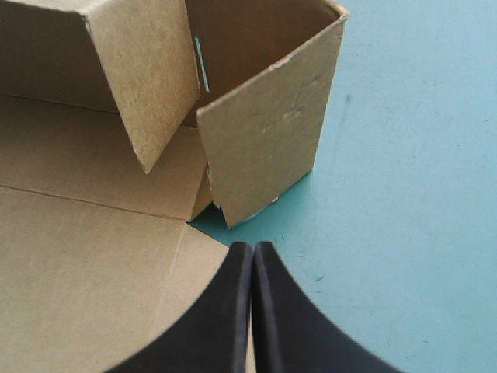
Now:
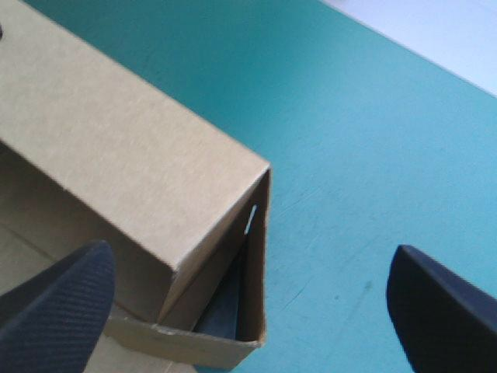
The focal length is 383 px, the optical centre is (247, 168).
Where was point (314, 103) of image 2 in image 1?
out of view
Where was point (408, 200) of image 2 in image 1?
[361, 14]
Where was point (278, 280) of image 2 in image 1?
hidden
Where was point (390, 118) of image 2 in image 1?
out of view
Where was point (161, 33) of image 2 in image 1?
out of view
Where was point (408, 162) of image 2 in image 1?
out of view
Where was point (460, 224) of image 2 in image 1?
[419, 16]
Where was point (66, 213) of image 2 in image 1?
[27, 143]
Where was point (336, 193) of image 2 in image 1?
hidden
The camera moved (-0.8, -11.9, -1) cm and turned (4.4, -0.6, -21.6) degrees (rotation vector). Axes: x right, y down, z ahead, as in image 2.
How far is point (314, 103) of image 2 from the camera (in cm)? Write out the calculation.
Same point in image 1: out of view, so can't triangulate
Depth by eye ≈ 51.0 cm
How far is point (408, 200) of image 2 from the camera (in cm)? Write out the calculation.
Same point in image 1: (361, 14)
Lens distortion: small
Corrected for the turn = (361, 14) rotated by (-4.4, 0.6, 21.6) degrees = (405, 98)
Disparity in y = 98 - 200 = -102 px
Pixels from centre = 98 - 168 = -70 px
Depth = (focal length * move down - pixels from centre * move ahead) / disparity = (383 * (-11.9) - (-70) * (-1)) / (-102) = (-4557.7 - 70) / (-102) = -4627.7 / (-102) = 45.4 cm
